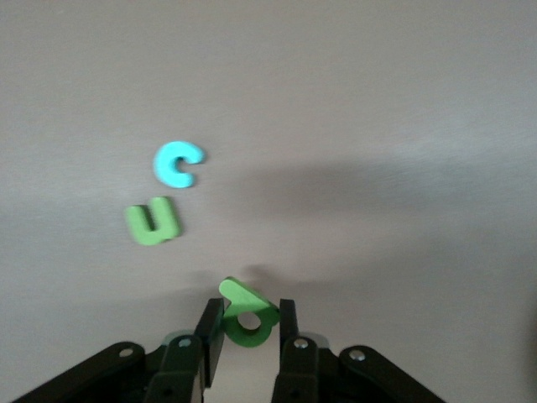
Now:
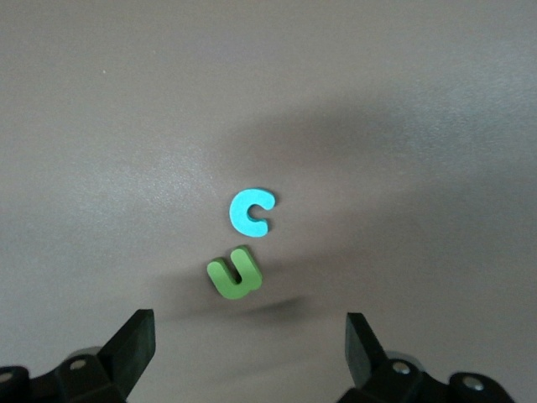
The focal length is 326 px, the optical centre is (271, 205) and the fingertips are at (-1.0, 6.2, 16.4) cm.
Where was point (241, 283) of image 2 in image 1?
[155, 230]
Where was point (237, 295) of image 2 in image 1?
[149, 242]
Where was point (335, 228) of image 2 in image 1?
[256, 192]
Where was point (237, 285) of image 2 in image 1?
[151, 232]
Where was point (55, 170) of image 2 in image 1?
out of view
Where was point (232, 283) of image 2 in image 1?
[146, 229]
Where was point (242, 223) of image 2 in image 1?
[165, 173]
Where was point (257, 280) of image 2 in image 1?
[170, 229]
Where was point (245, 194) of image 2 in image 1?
[172, 146]
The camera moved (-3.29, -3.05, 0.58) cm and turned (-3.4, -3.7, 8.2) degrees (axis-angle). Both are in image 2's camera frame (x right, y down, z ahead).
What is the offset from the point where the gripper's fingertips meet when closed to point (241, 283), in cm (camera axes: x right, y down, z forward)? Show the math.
Same point in image 1: (155, 230)
Lens distortion: small
With the camera's turn undone = (155, 230) rotated by (3.4, 3.7, -8.2) degrees = (182, 225)
Parallax in x = 182 − 241 = -59 px
Pixels from centre = 182 − 271 = -89 px
Depth = (focal length × move right − pixels from centre × move ahead) ÷ parallax = (326 × (-3.29) − (-89) × 0.58) ÷ (-59) = (-1072.54 − (-51.62)) ÷ (-59) = -1020.92 ÷ (-59) = 17.3 cm
Right of the camera = (x − centre x) × depth ÷ focal length = (241 − 271) × 17.3 ÷ 326 = -1.6 cm
Down from the camera = (y − centre y) × depth ÷ focal length = (283 − 205) × 17.3 ÷ 326 = 4.1 cm
Offset = (right, down, depth) − fingertips = (-1.6, 4.1, 17.3) − (-1.0, 6.2, 16.4) = (-0.6, -2.1, 0.9) cm
Between the fingers? no
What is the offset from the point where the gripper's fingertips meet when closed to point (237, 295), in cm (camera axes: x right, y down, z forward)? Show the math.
Same point in image 1: (149, 242)
Lens distortion: small
With the camera's turn undone = (149, 242) rotated by (3.4, 3.7, -8.2) degrees = (178, 237)
Parallax in x = 178 − 237 = -59 px
Pixels from centre = 178 − 271 = -93 px
Depth = (focal length × move right − pixels from centre × move ahead) ÷ parallax = (326 × (-3.29) − (-93) × 0.58) ÷ (-59) = (-1072.54 − (-53.94)) ÷ (-59) = -1018.6 ÷ (-59) = 17.3 cm
Right of the camera = (x − centre x) × depth ÷ focal length = (237 − 271) × 17.3 ÷ 326 = -1.8 cm
Down from the camera = (y − centre y) × depth ÷ focal length = (295 − 205) × 17.3 ÷ 326 = 4.8 cm
Offset = (right, down, depth) − fingertips = (-1.8, 4.8, 17.3) − (-1.0, 6.2, 16.4) = (-0.8, -1.4, 0.9) cm
Between the fingers? maybe
